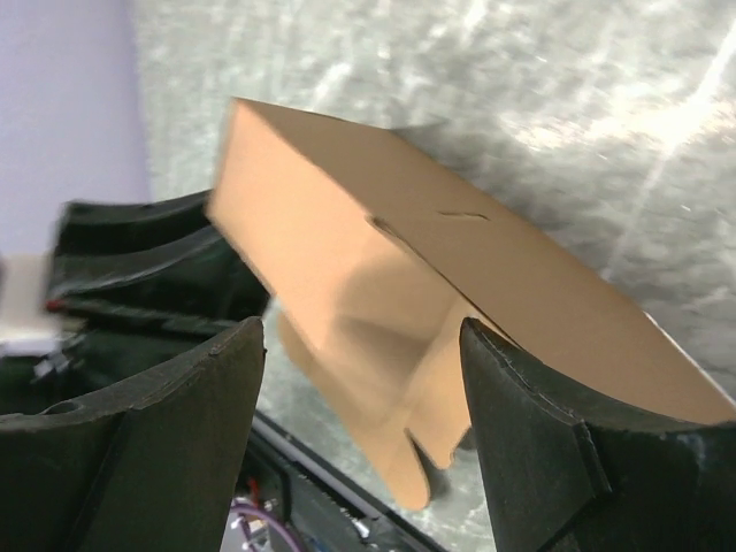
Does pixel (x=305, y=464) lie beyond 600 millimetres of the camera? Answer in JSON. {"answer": false}
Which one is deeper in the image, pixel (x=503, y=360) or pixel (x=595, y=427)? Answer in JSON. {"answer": "pixel (x=503, y=360)"}
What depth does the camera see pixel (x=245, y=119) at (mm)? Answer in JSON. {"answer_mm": 196}
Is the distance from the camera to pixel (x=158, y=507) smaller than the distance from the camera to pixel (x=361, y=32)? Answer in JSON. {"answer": true}
